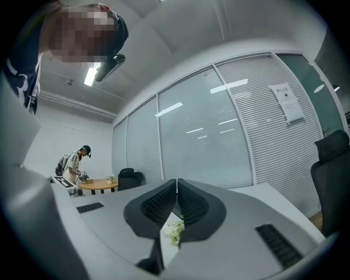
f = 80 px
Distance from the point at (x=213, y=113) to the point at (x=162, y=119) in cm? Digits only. 77
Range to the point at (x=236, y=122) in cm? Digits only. 77
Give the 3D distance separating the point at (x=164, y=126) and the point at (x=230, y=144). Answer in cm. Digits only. 94
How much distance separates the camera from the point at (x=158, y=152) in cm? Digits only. 126
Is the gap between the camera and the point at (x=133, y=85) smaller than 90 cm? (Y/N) N
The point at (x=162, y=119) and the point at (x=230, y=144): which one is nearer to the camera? point at (x=230, y=144)
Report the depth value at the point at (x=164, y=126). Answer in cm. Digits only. 128
